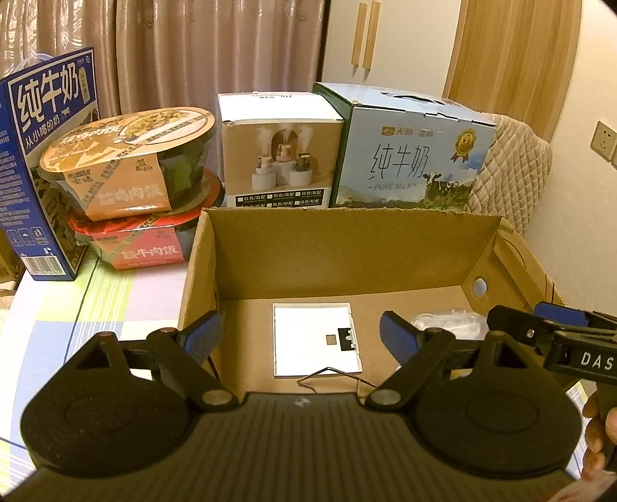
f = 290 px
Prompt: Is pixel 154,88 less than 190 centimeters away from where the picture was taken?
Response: Yes.

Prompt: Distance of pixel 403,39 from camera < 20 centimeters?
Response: No.

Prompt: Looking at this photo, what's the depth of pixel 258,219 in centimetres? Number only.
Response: 24.3

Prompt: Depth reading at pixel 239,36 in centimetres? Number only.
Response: 91.5

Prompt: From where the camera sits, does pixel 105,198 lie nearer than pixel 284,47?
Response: Yes.

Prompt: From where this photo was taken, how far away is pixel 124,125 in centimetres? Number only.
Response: 25.3

